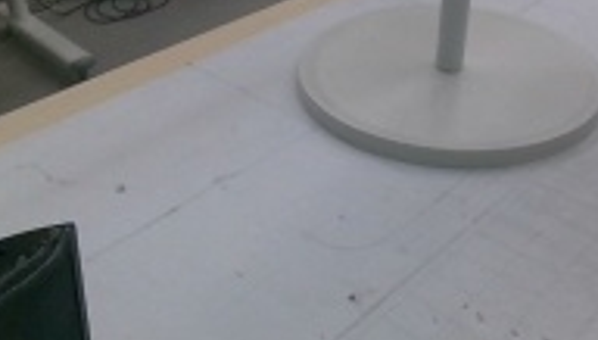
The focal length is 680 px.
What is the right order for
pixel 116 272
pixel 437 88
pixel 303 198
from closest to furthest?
pixel 116 272 < pixel 303 198 < pixel 437 88

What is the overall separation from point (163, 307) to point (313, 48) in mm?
246

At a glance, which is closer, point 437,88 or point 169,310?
point 169,310

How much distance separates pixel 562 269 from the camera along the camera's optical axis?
0.324 m

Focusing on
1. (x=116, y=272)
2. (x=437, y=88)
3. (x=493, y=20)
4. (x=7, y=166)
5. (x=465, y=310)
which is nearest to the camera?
(x=465, y=310)

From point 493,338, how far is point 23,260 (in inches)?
9.89

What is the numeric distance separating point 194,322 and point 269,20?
1.075 feet

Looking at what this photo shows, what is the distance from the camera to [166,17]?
2183 millimetres

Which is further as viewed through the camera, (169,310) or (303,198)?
(303,198)

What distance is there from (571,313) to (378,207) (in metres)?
0.116

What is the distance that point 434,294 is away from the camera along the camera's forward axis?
12.38 inches

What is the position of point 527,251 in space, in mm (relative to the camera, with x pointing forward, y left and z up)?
(334, -116, -41)

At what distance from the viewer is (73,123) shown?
45.3 centimetres

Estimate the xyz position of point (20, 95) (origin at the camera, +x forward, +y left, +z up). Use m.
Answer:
(1.825, 0.722, 0.191)

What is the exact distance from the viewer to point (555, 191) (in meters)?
0.372

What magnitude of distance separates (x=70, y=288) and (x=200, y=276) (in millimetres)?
250

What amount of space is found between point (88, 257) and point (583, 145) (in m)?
0.294

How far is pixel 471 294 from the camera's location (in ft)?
1.027

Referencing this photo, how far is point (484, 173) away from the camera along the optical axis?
1.276 ft

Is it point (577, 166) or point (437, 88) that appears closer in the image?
point (577, 166)

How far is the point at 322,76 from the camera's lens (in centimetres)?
46.3

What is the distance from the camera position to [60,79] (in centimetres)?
188.8

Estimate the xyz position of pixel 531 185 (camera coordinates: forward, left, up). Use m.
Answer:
(0.378, -0.132, -0.009)
